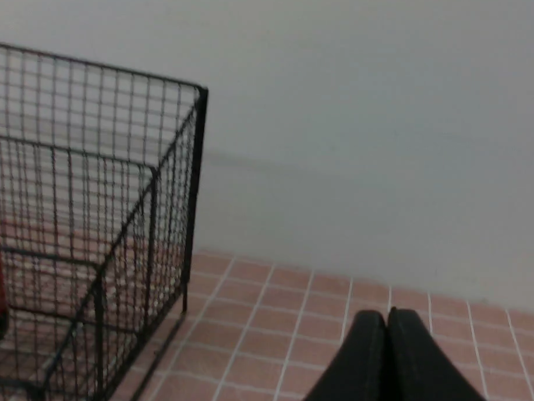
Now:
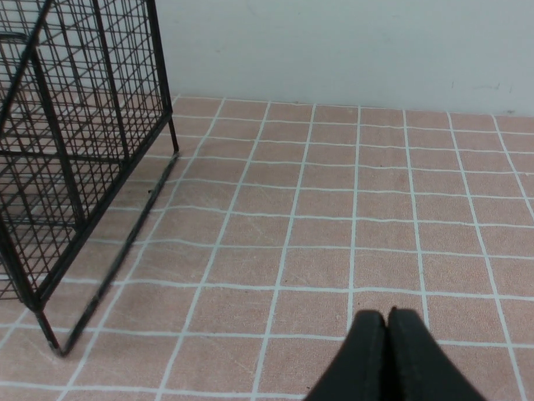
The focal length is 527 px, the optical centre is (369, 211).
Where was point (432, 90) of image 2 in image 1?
[416, 273]
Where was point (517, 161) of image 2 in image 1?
[483, 355]
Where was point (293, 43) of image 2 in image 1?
[302, 220]
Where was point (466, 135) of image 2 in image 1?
[442, 321]
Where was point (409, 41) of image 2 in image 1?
[401, 233]
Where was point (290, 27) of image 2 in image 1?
[302, 208]
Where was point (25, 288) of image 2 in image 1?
out of view
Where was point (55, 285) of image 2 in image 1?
out of view
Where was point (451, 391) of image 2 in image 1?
on the gripper
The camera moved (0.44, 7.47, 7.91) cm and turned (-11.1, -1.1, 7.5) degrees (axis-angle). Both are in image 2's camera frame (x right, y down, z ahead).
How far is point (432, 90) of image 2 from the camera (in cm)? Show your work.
Same point in image 1: (416, 273)
Lens distortion: small
Without the rotation = (416, 273) rotated by (11.1, 1.1, -7.5) degrees = (427, 164)
Parallax in y = 164 - 90 = 74 px
Pixels from centre = 164 - 211 = -47 px
Depth = (focal length * move down - pixels from centre * move ahead) / parallax = (527 * 7.47 - (-47) * 7.91) / 74 = (3936.69 - (-371.77)) / 74 = 4308.46 / 74 = 58.2 cm
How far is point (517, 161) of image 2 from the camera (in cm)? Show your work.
Same point in image 1: (483, 355)
Lens distortion: small
Without the rotation = (483, 355) rotated by (11.1, 1.1, -7.5) degrees = (501, 234)
Parallax in y = 234 - 161 = 73 px
Pixels from centre = 234 - 211 = 23 px
Depth = (focal length * move down - pixels from centre * move ahead) / parallax = (527 * 7.47 - 23 * 7.91) / 73 = (3936.69 - 181.93) / 73 = 3754.76 / 73 = 51.4 cm
